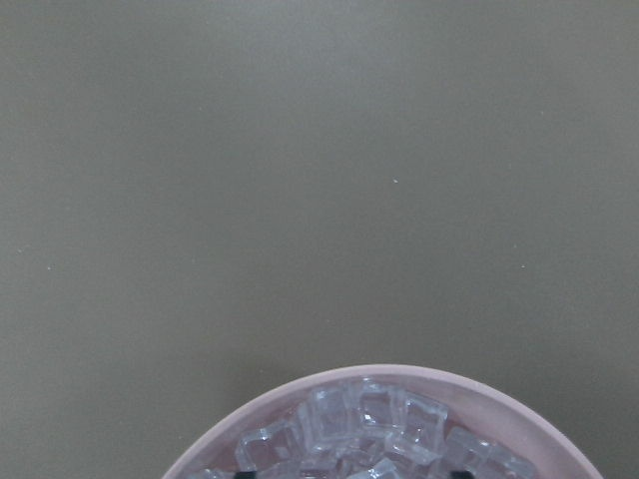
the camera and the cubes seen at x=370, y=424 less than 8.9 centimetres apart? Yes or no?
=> No
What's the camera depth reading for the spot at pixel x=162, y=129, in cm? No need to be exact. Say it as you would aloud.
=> Twenty-nine centimetres
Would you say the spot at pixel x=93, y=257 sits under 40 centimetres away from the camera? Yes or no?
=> Yes
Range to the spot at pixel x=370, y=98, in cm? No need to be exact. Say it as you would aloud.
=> Thirty centimetres
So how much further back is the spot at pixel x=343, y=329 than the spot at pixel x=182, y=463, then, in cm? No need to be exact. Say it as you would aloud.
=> Ten centimetres
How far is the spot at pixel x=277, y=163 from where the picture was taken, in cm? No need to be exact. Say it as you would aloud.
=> Twenty-nine centimetres
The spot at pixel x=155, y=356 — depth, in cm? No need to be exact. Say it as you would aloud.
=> Twenty-six centimetres
